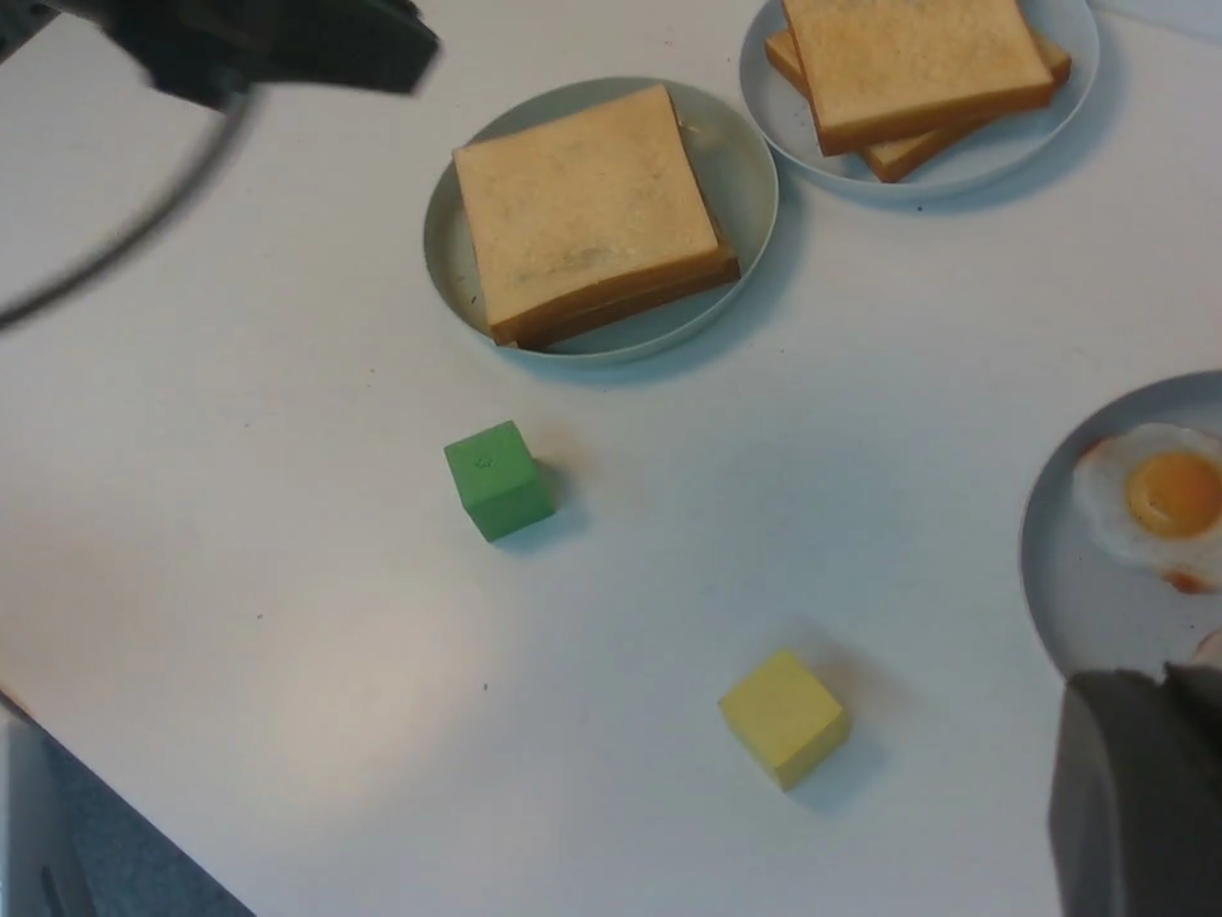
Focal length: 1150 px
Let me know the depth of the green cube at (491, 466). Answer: approx. 511 mm
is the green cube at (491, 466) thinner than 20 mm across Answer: no
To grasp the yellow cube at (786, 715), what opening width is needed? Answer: approx. 43 mm
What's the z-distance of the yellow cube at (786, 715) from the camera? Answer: approx. 434 mm
